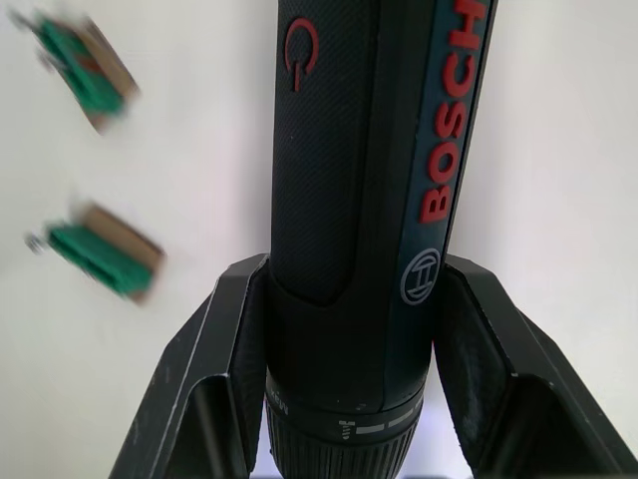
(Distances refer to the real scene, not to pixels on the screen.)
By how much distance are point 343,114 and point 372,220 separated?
17 mm

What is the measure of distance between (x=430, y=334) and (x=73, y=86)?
0.165 meters

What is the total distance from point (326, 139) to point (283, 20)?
22mm

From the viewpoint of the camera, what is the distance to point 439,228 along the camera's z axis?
2.74 inches

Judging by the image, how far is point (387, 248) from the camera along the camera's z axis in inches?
2.58

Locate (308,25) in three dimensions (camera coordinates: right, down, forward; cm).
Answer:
(-0.2, -3.3, 6.1)

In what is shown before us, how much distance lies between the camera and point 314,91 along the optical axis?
6.3 centimetres

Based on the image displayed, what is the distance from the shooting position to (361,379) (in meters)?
0.075

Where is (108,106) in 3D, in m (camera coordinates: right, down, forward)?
(-0.088, -0.053, 0.161)

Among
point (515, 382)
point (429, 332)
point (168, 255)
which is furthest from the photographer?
point (168, 255)

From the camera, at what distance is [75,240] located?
16.1 cm

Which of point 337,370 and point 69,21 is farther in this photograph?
point 69,21

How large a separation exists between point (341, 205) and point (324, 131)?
0.012 metres

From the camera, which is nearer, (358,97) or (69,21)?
(358,97)

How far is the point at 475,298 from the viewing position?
71 millimetres

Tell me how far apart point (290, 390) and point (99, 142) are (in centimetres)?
15.1

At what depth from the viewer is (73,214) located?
18.3 centimetres

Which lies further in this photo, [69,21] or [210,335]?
[69,21]

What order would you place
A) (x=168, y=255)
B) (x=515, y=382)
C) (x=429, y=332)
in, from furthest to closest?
(x=168, y=255) → (x=429, y=332) → (x=515, y=382)

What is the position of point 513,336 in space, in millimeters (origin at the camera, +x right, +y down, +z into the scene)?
(31, 17, 63)

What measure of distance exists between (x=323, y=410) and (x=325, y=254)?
1.35 inches

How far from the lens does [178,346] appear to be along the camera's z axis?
0.064 m

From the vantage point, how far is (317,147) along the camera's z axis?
6.5 centimetres
